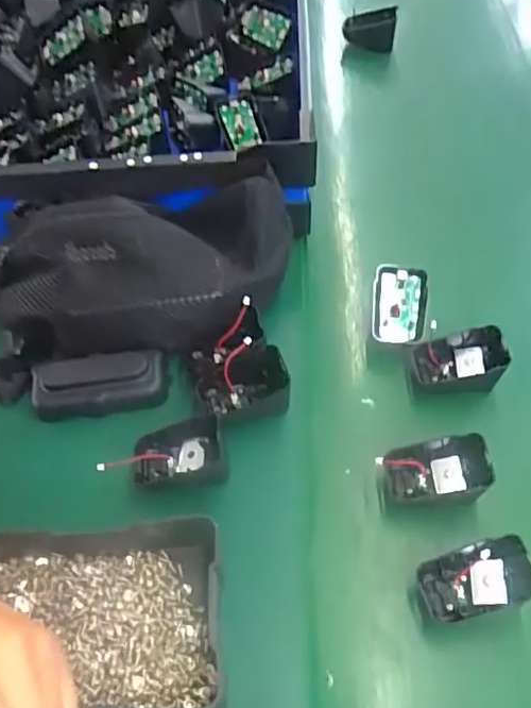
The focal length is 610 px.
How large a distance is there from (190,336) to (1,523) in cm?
21.3

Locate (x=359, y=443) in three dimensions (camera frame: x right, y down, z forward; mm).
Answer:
(72, 70, 462)

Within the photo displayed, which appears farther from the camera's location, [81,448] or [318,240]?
[318,240]

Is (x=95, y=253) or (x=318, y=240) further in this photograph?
(x=318, y=240)

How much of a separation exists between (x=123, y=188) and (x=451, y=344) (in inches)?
12.48

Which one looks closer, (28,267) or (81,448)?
(81,448)

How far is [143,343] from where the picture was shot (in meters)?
0.497

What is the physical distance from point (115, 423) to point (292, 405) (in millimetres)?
142

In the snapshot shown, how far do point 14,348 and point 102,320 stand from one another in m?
0.078

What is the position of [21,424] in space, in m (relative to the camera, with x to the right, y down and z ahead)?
(-0.195, 0.058, 0.482)

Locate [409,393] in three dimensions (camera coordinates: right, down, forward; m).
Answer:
(0.115, 0.034, 0.489)

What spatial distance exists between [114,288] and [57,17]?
0.447 metres

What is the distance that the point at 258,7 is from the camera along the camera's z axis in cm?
77.1

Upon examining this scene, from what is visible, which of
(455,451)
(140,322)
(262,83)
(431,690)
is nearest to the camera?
(431,690)

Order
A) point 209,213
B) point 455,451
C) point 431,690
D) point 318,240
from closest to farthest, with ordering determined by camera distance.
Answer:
point 431,690
point 455,451
point 209,213
point 318,240

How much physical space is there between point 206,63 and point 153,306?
382 mm

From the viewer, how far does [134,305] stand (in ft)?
1.604

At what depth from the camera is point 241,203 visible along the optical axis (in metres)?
0.545

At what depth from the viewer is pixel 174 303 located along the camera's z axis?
494mm

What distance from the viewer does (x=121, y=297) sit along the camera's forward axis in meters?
0.490

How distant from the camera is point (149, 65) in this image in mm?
764

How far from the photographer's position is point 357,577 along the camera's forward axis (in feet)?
1.317

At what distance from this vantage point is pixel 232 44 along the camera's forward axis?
0.771 metres
